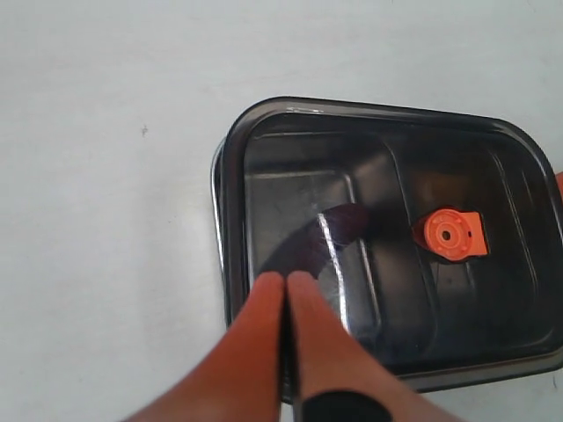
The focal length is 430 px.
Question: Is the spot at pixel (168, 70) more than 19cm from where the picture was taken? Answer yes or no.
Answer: Yes

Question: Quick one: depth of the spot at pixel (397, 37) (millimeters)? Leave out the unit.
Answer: 390

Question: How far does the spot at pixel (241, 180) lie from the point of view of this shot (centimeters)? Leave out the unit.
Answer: 23.2

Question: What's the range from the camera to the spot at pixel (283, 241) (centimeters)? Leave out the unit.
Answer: 29.4

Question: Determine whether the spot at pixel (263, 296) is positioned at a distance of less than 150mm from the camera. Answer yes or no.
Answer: Yes

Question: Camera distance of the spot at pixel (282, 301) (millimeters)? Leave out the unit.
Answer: 98

